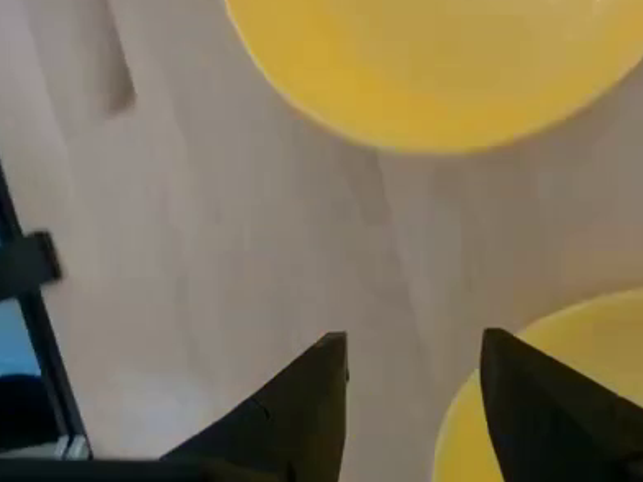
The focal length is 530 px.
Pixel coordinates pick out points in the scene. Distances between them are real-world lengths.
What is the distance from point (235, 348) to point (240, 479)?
18.6 centimetres

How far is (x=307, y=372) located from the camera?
0.270 ft

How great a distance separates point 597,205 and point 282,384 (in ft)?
0.391

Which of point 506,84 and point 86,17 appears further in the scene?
point 86,17

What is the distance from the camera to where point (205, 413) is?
237 mm

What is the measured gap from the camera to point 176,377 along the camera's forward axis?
241 millimetres

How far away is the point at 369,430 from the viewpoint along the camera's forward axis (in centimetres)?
19.9

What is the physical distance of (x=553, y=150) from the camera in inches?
6.12

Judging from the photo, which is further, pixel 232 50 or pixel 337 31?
pixel 232 50

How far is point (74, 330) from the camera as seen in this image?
0.879ft

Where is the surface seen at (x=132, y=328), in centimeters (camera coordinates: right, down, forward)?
(-8.7, 4.1, 24.9)

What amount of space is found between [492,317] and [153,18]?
0.566 ft

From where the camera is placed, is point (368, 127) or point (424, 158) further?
point (424, 158)

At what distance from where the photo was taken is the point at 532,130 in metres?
0.114

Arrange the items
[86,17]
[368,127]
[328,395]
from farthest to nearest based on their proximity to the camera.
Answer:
1. [86,17]
2. [368,127]
3. [328,395]

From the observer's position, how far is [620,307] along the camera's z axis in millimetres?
148

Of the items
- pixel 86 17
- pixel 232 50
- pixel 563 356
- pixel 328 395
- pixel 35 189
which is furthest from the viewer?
pixel 35 189

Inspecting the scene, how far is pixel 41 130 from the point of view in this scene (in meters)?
0.256

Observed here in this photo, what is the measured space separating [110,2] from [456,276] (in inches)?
6.99

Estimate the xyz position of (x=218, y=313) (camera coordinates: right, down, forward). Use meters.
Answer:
(-0.042, 0.031, 0.224)

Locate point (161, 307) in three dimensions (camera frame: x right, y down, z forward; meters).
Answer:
(-0.070, 0.030, 0.239)

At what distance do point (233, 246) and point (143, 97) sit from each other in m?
0.073

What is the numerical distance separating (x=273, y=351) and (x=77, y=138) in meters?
0.131
